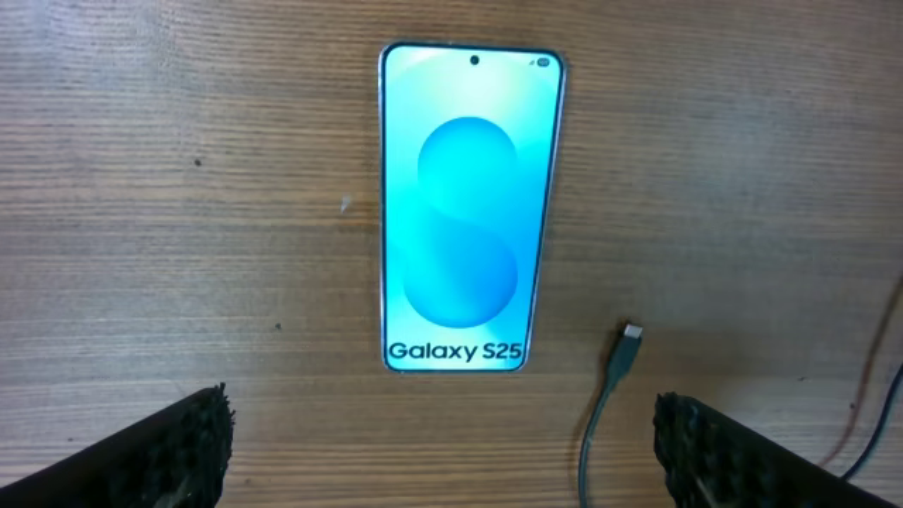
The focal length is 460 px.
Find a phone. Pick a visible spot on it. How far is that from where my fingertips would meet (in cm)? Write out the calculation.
Where the fingertips would meet: pixel (447, 417), depth ≈ 9.5 cm
Phone: pixel (471, 98), depth ≈ 17.7 cm
Forward = object depth − fingertip depth = 17.7 − 9.5 = 8.2 cm
Right of the fingertips ≈ 0.9 cm
Down from the fingertips ≈ -9.5 cm
Distance = √(forward² + right² + down²) = √(8.2² + 0.9² + (-9.5)²) = 12.6 cm
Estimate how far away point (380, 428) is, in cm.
24.4
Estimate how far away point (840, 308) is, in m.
0.245
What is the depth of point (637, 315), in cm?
23.3
